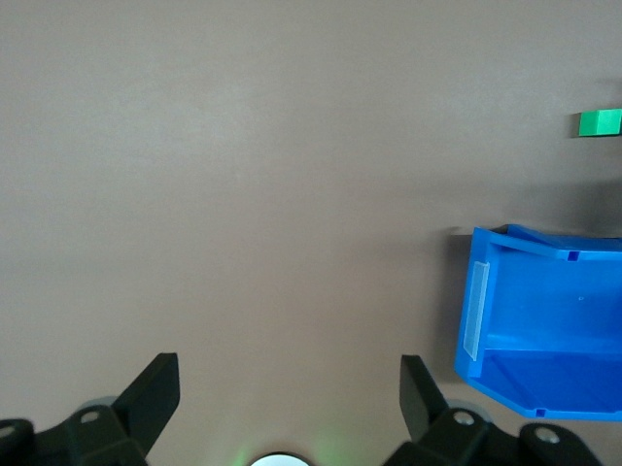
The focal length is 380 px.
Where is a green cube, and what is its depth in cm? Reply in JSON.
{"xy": [599, 121], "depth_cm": 52.1}
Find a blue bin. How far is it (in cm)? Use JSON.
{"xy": [540, 337], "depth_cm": 63.1}
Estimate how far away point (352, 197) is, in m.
0.59
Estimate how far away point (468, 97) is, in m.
0.55
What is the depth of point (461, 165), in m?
0.57
